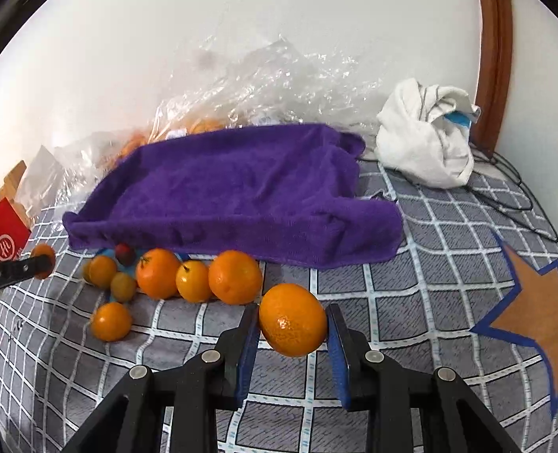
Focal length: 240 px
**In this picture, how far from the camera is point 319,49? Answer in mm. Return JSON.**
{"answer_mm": 374}

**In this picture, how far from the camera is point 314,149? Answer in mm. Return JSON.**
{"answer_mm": 289}

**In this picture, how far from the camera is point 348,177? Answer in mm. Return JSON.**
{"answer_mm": 236}

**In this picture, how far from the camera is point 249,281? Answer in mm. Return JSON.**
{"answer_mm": 164}

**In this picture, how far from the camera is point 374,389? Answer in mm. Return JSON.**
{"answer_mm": 59}

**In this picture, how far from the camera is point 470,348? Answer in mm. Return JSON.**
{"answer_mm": 114}

